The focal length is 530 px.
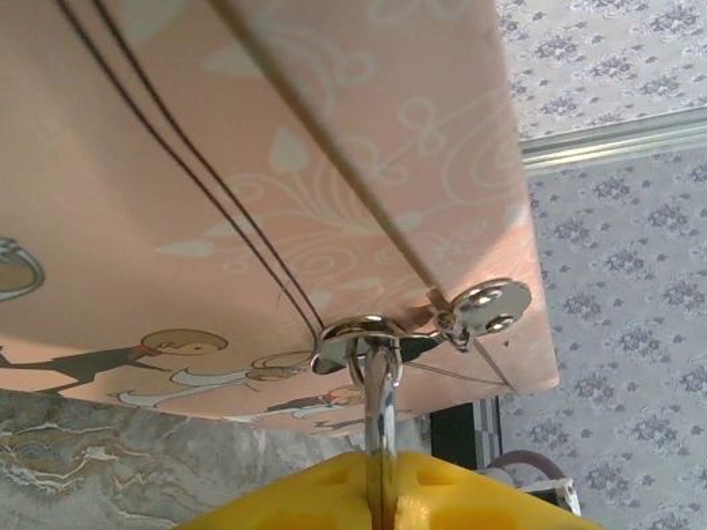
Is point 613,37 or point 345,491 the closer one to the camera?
point 345,491

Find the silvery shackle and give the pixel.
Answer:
[380,408]

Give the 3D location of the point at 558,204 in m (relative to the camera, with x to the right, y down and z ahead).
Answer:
(0.306, -0.089, 0.784)

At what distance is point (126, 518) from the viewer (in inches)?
6.08

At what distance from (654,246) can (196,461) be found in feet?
2.317

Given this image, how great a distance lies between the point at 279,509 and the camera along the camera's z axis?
70 millimetres

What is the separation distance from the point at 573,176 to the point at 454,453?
51.7cm

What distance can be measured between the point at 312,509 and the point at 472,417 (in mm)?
421

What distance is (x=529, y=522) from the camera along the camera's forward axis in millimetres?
64

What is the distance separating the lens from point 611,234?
2.417 feet

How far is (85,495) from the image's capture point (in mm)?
142

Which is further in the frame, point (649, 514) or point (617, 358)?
point (617, 358)

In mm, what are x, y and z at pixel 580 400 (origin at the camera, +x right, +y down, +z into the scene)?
(289, 172, 660)

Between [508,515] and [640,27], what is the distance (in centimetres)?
69.6

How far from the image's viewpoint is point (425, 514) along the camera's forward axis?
0.067 m

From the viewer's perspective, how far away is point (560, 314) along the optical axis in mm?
714

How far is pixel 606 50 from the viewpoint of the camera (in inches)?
25.28

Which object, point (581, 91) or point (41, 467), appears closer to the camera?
point (41, 467)
